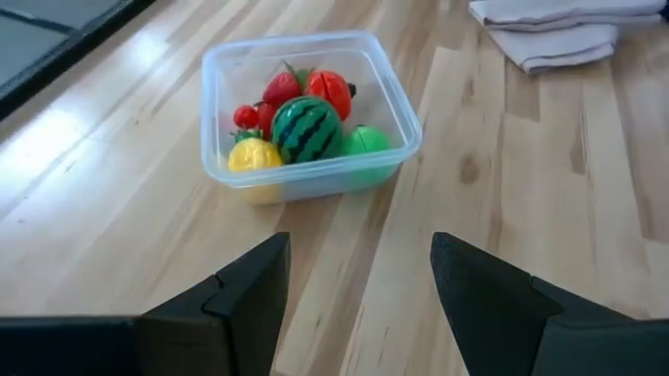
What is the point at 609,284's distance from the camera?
0.894 ft

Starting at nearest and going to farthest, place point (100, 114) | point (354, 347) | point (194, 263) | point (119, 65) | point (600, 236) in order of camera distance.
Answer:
1. point (354, 347)
2. point (194, 263)
3. point (600, 236)
4. point (100, 114)
5. point (119, 65)

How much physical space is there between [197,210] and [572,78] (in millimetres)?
466

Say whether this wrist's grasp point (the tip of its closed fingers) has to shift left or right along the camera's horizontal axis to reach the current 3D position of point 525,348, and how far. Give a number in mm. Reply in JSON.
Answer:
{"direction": "right", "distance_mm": 25}

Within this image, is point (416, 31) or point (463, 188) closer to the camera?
point (463, 188)

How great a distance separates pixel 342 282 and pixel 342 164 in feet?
0.304

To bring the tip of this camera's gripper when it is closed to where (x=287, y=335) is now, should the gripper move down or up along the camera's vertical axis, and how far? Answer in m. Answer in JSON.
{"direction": "down", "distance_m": 0.085}

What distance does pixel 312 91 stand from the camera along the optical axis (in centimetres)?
32.4

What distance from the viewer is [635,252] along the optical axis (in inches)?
11.40

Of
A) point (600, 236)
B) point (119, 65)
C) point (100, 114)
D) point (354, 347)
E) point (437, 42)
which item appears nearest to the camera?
point (354, 347)

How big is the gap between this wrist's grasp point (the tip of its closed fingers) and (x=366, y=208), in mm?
197

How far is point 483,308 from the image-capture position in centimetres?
7.6

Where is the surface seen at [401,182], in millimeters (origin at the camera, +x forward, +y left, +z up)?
(323, -62, 9)

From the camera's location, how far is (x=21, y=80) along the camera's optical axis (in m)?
0.365

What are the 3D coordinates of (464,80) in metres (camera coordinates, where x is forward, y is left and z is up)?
(0.413, -0.156, 0.136)

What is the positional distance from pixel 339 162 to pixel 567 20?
42.2 centimetres

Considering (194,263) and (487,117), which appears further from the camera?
(487,117)

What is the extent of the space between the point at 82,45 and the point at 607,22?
679mm

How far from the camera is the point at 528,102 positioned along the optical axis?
394mm

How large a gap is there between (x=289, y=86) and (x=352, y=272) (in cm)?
18.4

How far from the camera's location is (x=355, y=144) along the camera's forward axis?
0.941ft

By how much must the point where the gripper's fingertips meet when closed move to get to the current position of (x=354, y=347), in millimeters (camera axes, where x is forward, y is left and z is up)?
(131, -3, -92)

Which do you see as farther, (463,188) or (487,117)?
(487,117)

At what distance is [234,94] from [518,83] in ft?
1.123

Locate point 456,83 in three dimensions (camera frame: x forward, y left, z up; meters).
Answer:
(0.409, -0.145, 0.132)

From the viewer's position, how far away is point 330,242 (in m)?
0.285

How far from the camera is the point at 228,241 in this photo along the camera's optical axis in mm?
283
